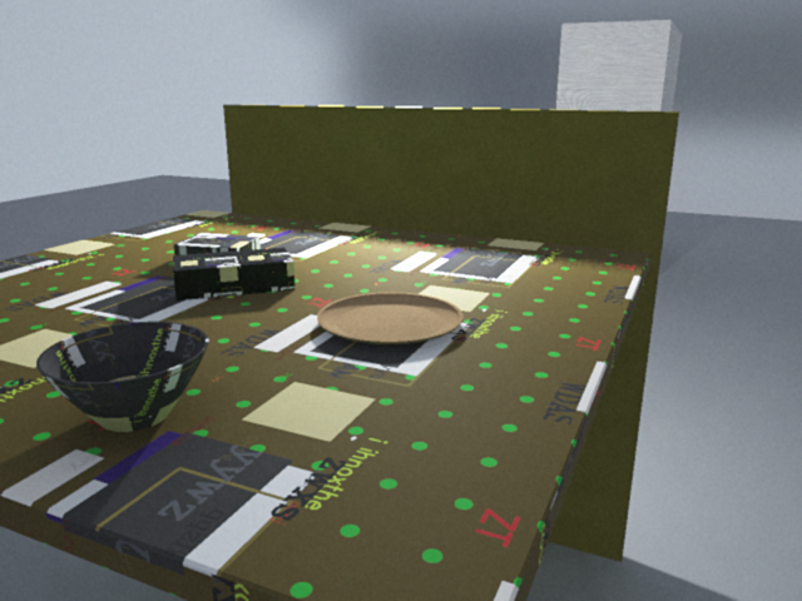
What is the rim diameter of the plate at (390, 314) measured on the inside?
about 14.9 centimeters
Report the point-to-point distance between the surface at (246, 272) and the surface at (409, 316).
about 21.9 centimeters
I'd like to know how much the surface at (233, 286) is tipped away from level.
about 90°
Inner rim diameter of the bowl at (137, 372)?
about 11.7 centimeters
